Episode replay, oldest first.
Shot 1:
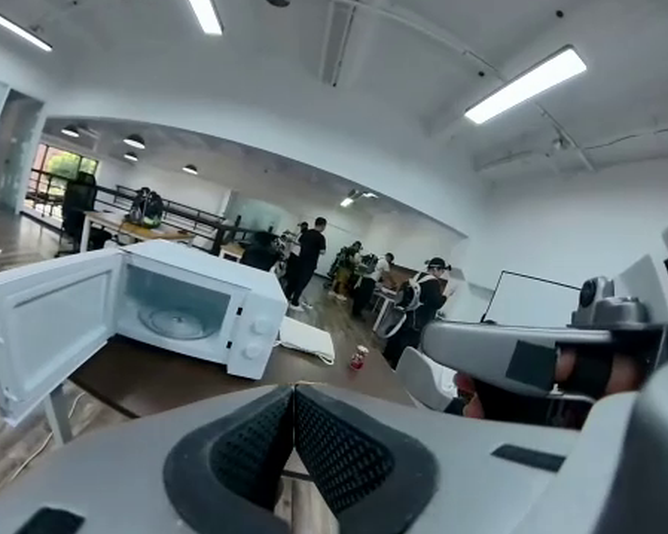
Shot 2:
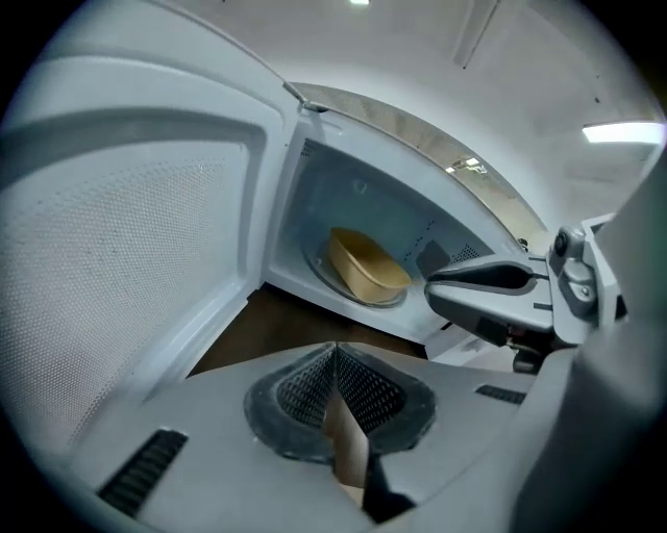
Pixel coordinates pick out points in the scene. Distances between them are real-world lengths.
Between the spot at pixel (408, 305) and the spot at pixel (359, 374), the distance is 252 mm.
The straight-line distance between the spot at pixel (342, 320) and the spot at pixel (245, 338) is 157 mm.
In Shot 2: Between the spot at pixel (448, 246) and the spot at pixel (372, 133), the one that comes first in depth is the spot at pixel (372, 133).
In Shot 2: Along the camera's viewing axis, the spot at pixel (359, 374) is 76 mm out.
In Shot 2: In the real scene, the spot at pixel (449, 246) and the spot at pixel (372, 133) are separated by 252 mm, point to point.
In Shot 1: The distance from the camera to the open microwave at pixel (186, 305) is 673 mm.
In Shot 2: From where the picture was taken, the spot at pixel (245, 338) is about 178 mm away.
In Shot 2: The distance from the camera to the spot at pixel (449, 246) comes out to 262 mm.
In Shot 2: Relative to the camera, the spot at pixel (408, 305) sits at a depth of 289 mm.
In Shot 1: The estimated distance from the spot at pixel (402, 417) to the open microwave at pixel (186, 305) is 817 mm.
